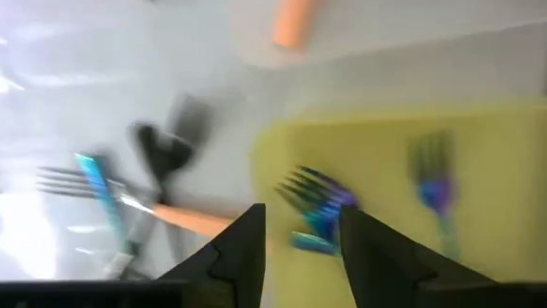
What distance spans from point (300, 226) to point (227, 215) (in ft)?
0.197

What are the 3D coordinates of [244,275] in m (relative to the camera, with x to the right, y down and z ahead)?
(-0.006, 0.025, 0.064)

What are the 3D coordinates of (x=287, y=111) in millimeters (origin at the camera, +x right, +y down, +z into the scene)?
(10, -30, 217)

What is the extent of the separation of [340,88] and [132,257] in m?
0.232

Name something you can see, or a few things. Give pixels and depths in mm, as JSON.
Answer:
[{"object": "iridescent blue fork", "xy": [315, 210], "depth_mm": 237}, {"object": "yellow tray", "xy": [511, 152], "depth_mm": 204}]

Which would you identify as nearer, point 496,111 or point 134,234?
point 496,111

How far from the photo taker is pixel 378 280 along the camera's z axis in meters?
0.073

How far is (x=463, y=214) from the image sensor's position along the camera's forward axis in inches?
8.75

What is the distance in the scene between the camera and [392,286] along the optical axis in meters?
0.066

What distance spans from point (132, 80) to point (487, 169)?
0.258 m

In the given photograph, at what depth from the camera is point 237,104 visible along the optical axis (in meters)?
0.220

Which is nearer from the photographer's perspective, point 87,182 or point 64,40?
point 64,40

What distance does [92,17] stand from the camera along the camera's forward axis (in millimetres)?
215

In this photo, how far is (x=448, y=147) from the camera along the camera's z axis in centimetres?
20.9

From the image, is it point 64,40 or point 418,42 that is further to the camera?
point 64,40

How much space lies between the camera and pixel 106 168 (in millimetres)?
251

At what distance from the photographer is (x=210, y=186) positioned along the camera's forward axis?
24.4 cm
